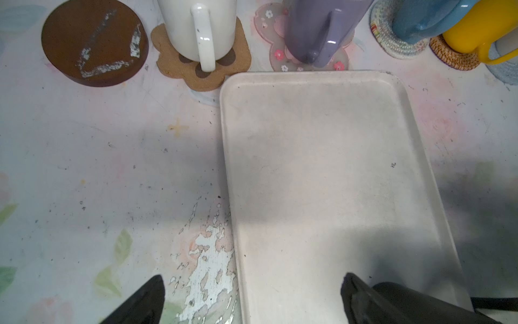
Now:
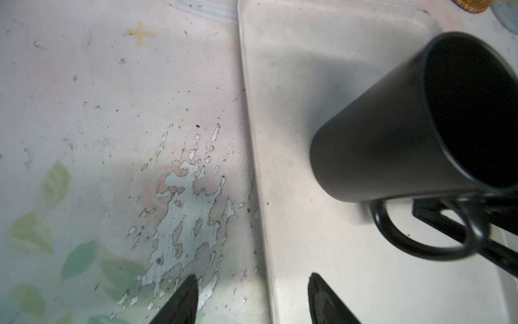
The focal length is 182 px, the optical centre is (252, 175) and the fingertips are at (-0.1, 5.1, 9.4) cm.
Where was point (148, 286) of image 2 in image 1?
[183, 322]
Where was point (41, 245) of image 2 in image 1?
[114, 291]
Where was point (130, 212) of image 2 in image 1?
[172, 266]
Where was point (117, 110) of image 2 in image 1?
[162, 188]
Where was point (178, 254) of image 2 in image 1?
[204, 297]
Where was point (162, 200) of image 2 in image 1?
[193, 256]
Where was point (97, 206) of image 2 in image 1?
[149, 261]
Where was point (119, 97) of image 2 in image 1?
[163, 178]
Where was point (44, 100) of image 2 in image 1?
[115, 184]
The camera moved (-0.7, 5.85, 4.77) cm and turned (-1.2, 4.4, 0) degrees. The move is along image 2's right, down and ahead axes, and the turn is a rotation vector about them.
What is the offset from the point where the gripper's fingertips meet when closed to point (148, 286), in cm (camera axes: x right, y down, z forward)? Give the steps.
Same point in image 1: (183, 322)
Lens distortion: small, but non-square pixels can throw off triangulation
Depth ≈ 13.2 cm
Right of the camera ≈ -7.6 cm
Down from the camera ≈ 7.5 cm
Offset = (right, down, depth) - fingertips = (-7.6, 7.5, 13.2) - (-0.1, 5.1, 9.4) = (-7.5, 2.4, 3.8) cm
Between the fingers? no
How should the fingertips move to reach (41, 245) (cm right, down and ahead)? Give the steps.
Same point in image 1: (114, 291)
Lens distortion: small
With the camera's turn undone = (114, 291) rotated by (1.2, -4.4, 0) degrees = (93, 293)
Shift in x = 93 - 41 = 52 px
Pixels from centre = 93 - 252 = -159 px
Depth = (focal length · move right - pixels from centre · move ahead) / shift = (182 · (-0.7) - (-159) · 4.77) / 52 = (-127.4 - (-758.43)) / 52 = 631.03 / 52 = 12.1 cm
Right of the camera ≈ -14.1 cm
Down from the camera ≈ 4.3 cm
Offset = (right, down, depth) - fingertips = (-14.1, 4.3, 12.1) - (-0.1, 5.1, 9.4) = (-14.0, -0.8, 2.7) cm
Between the fingers? no
